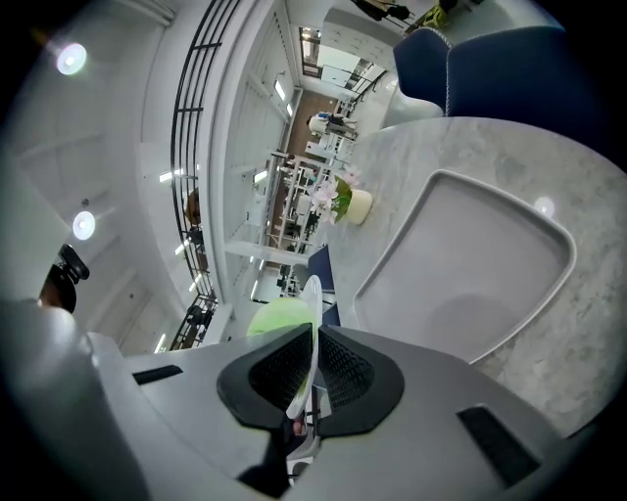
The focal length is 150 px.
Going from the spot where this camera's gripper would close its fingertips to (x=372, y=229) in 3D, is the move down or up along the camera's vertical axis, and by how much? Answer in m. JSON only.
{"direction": "up", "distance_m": 0.130}

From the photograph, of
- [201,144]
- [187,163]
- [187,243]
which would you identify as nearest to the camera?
[201,144]

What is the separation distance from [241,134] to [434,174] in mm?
3624

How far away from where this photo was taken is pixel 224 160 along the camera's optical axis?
198.8cm

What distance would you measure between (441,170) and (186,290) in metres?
7.873

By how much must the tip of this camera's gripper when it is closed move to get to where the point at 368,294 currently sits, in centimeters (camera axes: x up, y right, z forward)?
(-5.8, 15.3, 27.2)

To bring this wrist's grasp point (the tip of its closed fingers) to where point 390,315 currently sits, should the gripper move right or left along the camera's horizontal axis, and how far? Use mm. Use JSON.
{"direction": "right", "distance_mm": 171}

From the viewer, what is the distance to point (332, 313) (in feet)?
2.138

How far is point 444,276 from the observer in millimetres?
190

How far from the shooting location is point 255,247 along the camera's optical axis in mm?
3102

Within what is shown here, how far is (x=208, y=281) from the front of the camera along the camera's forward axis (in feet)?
13.064

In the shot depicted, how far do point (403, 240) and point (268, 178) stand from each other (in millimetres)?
2618

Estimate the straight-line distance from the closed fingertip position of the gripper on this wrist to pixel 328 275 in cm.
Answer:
72.0

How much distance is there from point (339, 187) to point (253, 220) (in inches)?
101.49

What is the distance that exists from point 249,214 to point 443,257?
2.874 m

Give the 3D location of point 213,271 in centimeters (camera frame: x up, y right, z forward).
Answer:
(-46.3, -256.4, 328.9)

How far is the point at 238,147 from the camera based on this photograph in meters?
2.492

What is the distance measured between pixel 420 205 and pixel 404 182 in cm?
13.1

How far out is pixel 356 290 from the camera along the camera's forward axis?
0.473m

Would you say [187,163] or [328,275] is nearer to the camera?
[328,275]

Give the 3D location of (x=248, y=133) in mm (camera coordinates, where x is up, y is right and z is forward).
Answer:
(2742, -1519, 2666)

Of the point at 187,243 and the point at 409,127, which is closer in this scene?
the point at 409,127

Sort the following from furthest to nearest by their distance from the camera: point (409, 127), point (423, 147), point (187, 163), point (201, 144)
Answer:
point (187, 163) → point (201, 144) → point (409, 127) → point (423, 147)

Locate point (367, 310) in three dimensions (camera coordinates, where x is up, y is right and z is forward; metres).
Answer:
(-0.153, 0.141, 0.366)

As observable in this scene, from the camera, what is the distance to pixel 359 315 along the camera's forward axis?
0.376 metres

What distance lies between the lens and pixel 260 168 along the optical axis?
12.843 feet
